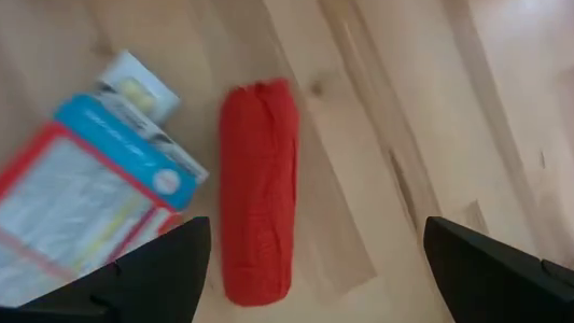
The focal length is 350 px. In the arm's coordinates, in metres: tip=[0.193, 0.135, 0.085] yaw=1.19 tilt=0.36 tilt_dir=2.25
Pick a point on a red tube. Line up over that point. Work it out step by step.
Red tube: at (259, 188)
Going straight down, the gripper lands at: (288, 206)
Offset right in the picture: about -0.017 m
Offset up in the picture: about 0.009 m
Picture right, in the arm's axes = (cos(yaw), sin(yaw)) = (cos(1.19), sin(1.19)) = (0.372, 0.928)
Picture up, in the arm's axes = (-sin(yaw), cos(yaw)) = (-0.928, 0.372)
Move = offset right * picture right + offset up * picture up = -0.017 * (0.372, 0.928) + 0.009 * (-0.928, 0.372) = (-0.015, -0.012) m
Goal = tip + move = (0.193, 0.135) + (-0.015, -0.012) = (0.178, 0.123) m
Length of the move = sqrt((-0.015)^2 + (-0.012)^2) = 0.019 m
Lined up to begin with (within 0.02 m)? 0.019 < 0.02, so yes
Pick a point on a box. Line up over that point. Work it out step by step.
Box: at (70, 221)
Going straight down, the gripper lands at: (288, 206)
Offset right in the picture: about -0.102 m
Offset up in the picture: about -0.003 m
Picture right, in the arm's axes = (cos(yaw), sin(yaw)) = (cos(1.19), sin(1.19)) = (0.372, 0.928)
Picture up, in the arm's axes = (-sin(yaw), cos(yaw)) = (-0.928, 0.372)
Move = offset right * picture right + offset up * picture up = -0.102 * (0.372, 0.928) + (-0.003) * (-0.928, 0.372) = (-0.035, -0.096) m
Goal = tip + move = (0.193, 0.135) + (-0.035, -0.096) = (0.158, 0.039) m
Length of the move = sqrt((-0.035)^2 + (-0.096)^2) = 0.102 m
Lined up to begin with (within 0.02 m)? 0.102 >= 0.02, so no
